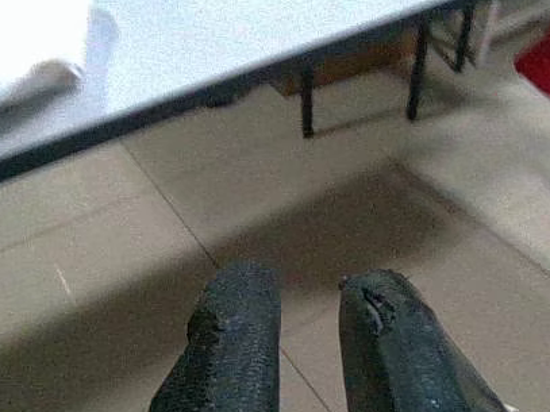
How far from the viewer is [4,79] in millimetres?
261

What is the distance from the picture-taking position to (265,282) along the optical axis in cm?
8.2

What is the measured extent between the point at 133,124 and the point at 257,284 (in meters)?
0.238

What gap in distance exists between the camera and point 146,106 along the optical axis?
0.301 meters

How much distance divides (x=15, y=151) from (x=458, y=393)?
0.262 m

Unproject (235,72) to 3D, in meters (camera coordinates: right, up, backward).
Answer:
(-0.023, 0.076, -0.323)

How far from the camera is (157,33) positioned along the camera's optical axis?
36.8 cm

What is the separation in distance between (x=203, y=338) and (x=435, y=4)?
0.377 m

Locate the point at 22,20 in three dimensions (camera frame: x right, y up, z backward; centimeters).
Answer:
(-13.2, 9.6, -29.2)

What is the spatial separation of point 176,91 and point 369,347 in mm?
259

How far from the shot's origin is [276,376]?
66mm

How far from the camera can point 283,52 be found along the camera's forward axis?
1.113 ft

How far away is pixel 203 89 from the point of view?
12.36 inches

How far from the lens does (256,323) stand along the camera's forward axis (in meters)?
0.072

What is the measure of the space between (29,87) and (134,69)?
69 millimetres

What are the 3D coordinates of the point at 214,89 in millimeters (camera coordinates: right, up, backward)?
(-35, 65, -318)

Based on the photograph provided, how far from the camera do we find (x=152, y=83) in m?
0.316
